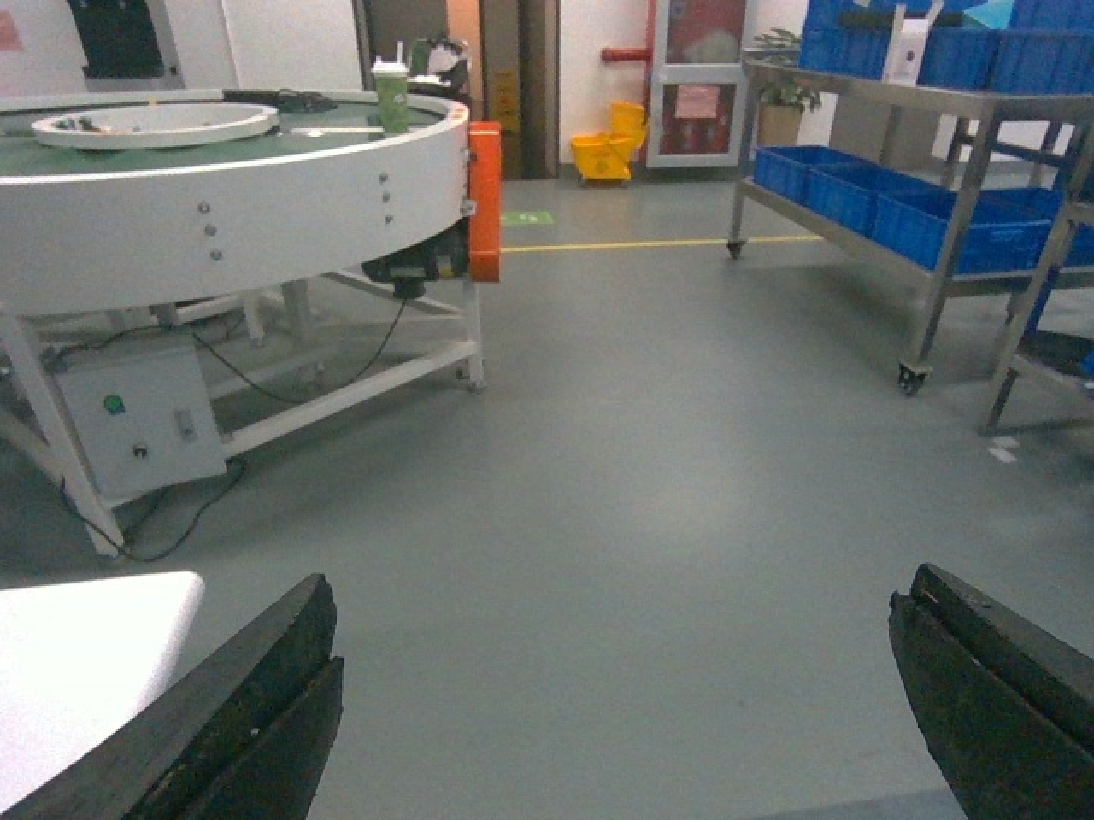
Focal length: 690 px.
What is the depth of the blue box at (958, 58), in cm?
241.0
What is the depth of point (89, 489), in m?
1.474
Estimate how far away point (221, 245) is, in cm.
132.3
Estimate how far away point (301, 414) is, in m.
1.852
